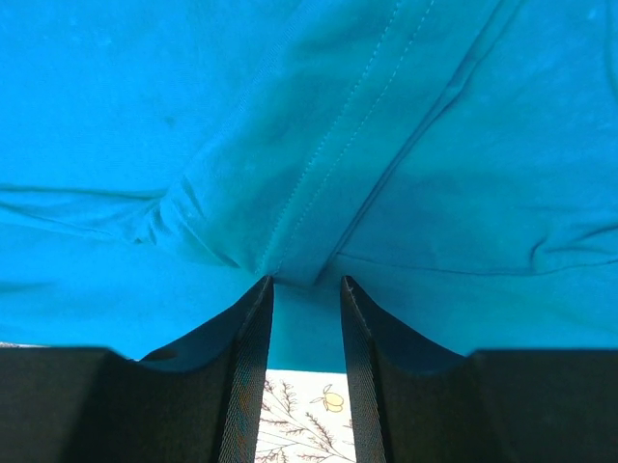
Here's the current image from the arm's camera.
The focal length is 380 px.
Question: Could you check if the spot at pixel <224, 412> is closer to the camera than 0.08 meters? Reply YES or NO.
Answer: YES.

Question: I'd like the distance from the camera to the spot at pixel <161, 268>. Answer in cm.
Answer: 17.6 centimeters.

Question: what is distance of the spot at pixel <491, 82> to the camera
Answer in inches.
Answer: 4.2 inches.

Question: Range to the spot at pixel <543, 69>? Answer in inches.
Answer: 4.0 inches.

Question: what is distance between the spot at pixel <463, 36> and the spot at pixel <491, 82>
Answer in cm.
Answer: 1.5 centimeters.

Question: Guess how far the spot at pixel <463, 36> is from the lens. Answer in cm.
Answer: 10.2 centimeters.

